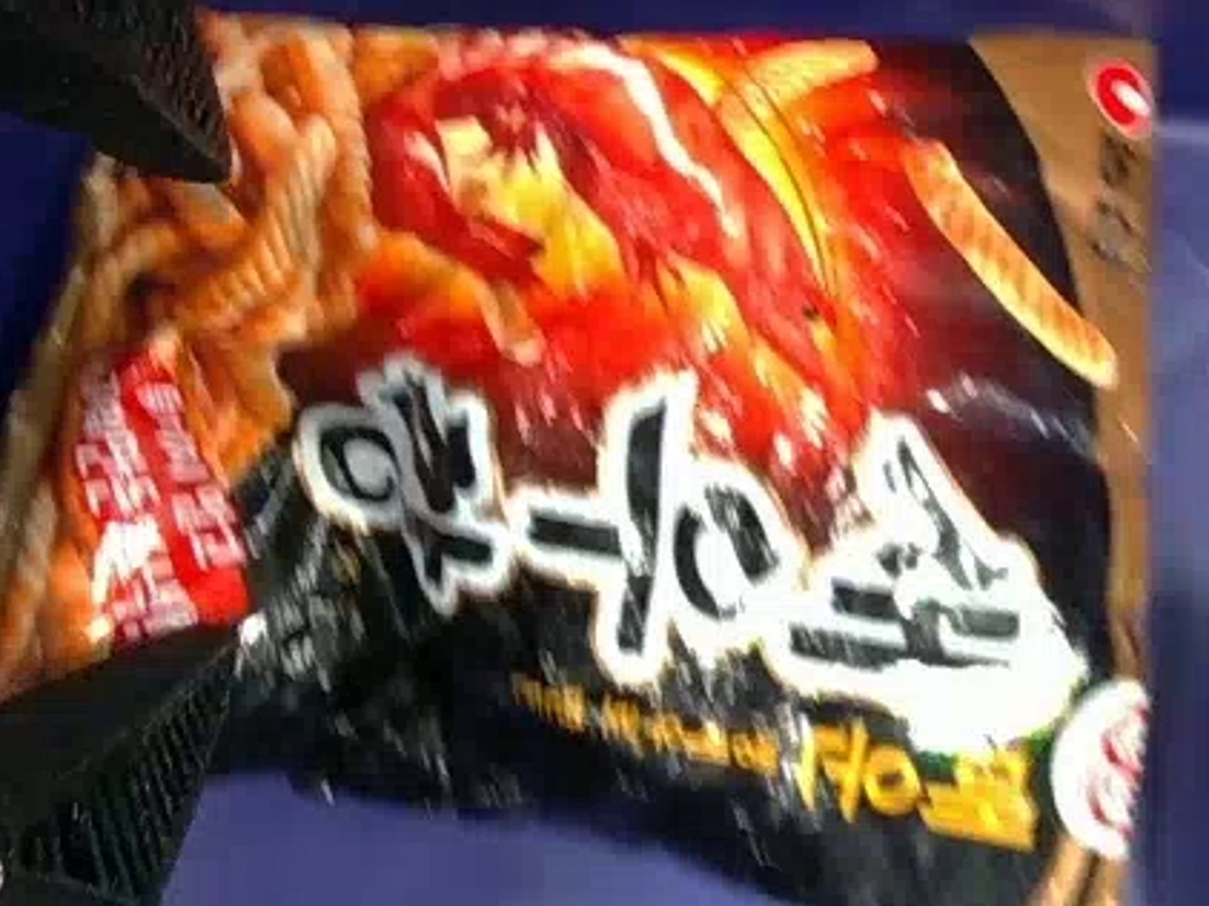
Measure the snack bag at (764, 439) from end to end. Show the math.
Actual span ≈ 19.0 cm
Edges: (76, 271), (1145, 533)
Span in the image = sqrt((1145 - 76)^2 + (533 - 271)^2) = 1101 px
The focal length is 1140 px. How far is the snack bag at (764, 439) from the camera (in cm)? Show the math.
Distance from the camera = focal length * actual span / span in the image = 1140 * 19.0 / 1101 = 19.7 cm
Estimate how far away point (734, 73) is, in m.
0.19
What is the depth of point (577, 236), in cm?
18.6
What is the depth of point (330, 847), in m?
0.21
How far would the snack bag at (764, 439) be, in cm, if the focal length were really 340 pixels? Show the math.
Distance from the camera = focal length * actual span / span in the image = 340 * 19.0 / 1101 = 5.9 cm
